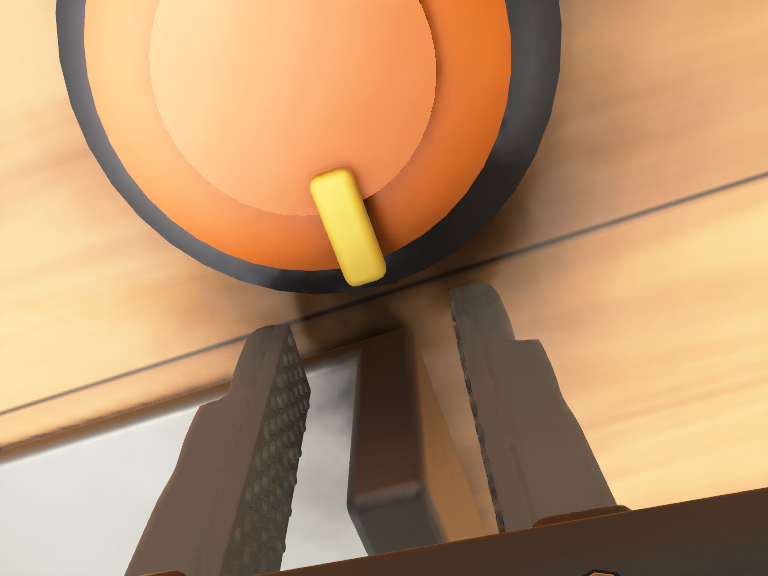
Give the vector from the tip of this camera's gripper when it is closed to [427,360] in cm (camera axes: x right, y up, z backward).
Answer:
(1.4, -0.7, -2.5)

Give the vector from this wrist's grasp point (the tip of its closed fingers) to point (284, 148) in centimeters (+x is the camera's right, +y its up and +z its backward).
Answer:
(-1.6, 3.7, 4.0)

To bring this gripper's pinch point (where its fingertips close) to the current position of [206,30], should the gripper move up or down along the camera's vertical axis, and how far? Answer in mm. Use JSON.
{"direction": "up", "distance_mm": 55}

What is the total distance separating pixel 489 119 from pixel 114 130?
6.9 centimetres

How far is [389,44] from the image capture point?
0.347 feet

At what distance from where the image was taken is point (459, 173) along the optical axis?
0.12 meters

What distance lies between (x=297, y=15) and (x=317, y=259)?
45 mm

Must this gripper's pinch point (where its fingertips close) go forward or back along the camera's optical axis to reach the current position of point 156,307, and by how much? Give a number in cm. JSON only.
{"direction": "forward", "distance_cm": 1.8}

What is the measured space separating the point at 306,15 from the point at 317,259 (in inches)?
1.77

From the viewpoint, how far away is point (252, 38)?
0.10 m

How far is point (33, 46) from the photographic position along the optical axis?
0.14m

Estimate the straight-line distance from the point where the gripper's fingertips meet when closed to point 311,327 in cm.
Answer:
2.8

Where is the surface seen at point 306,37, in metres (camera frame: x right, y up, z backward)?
(-0.013, 0.041, -0.105)

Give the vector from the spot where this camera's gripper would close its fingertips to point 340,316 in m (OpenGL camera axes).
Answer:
(-0.010, 0.005, -0.020)

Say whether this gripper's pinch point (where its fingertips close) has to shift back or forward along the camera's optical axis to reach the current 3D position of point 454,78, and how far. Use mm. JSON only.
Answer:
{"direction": "back", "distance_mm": 40}

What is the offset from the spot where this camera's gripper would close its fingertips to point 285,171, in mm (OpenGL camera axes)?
(-16, 33, 38)

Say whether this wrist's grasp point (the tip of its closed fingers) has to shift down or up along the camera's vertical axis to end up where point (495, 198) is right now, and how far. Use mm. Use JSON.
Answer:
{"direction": "up", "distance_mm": 33}

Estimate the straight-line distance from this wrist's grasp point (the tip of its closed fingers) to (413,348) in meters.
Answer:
0.01

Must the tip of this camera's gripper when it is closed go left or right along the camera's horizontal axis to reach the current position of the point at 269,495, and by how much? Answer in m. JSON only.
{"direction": "left", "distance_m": 0.018}

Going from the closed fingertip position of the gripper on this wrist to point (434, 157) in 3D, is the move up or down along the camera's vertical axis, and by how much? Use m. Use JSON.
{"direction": "up", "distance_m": 0.037}
